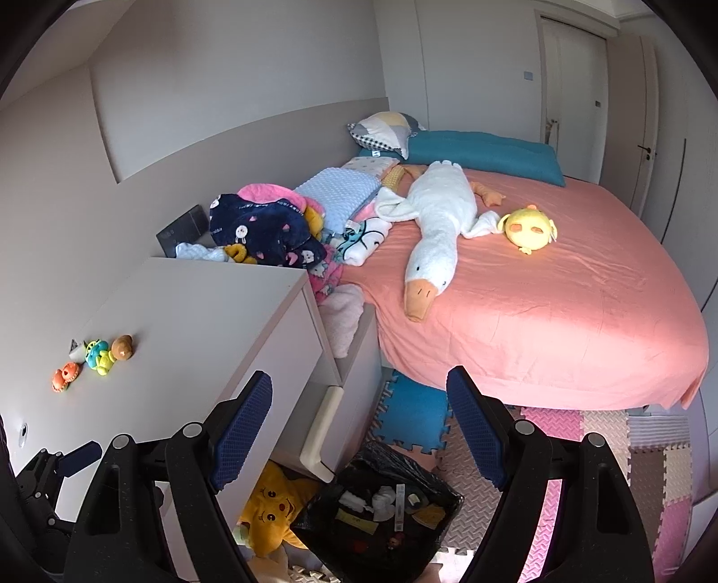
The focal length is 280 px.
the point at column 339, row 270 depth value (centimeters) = 79.4
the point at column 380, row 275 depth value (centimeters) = 79.4
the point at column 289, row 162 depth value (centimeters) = 104.6
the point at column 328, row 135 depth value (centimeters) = 130.5
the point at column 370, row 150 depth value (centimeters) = 167.8
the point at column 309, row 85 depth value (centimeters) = 104.2
